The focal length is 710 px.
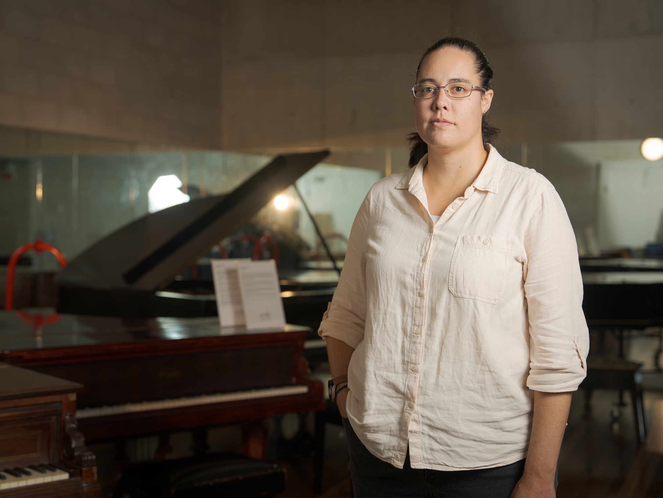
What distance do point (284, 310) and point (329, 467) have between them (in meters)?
0.88

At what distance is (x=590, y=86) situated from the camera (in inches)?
294

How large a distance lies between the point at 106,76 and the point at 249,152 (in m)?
1.90

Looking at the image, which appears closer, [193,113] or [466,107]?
[466,107]

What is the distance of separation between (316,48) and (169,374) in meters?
6.55

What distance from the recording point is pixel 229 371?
2.81 metres

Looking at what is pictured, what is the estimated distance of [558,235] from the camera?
1.17m

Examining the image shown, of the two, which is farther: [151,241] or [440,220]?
[151,241]

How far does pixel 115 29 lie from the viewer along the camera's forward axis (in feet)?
25.5

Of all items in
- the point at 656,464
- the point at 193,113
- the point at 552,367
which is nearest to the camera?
the point at 552,367

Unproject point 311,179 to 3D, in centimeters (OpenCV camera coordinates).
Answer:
(-23, -81, 827)

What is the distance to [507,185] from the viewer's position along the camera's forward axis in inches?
48.3

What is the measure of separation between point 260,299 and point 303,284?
218 cm

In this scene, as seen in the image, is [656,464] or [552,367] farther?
[656,464]

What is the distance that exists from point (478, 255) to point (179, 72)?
25.9 feet

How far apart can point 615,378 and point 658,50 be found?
4353mm

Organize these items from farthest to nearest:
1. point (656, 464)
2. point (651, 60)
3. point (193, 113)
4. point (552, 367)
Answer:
point (193, 113) > point (651, 60) > point (656, 464) > point (552, 367)

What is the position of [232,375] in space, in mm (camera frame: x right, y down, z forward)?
(-396, 502, 2819)

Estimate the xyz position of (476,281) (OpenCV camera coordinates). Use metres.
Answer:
(0.24, 0.05, 1.16)

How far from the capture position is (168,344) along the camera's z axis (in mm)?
2620

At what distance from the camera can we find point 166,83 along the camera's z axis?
8347 millimetres

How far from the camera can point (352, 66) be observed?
834cm

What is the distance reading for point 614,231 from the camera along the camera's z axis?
23.8 ft
